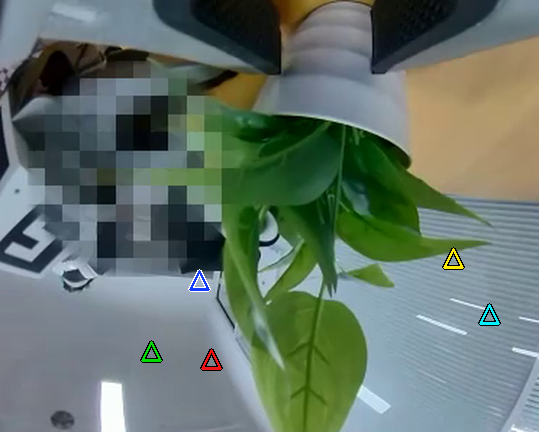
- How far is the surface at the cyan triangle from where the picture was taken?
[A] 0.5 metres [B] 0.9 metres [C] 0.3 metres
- A
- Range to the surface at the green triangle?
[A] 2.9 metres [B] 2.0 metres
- A
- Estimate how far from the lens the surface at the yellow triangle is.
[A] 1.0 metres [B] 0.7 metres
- B
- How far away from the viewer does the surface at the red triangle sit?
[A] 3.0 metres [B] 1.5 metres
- A
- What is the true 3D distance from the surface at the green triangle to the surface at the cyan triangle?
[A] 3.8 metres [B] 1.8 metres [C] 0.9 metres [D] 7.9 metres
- A
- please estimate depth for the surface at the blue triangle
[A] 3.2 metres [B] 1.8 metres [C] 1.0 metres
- A
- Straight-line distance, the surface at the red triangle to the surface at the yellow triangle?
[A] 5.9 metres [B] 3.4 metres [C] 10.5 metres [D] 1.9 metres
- B
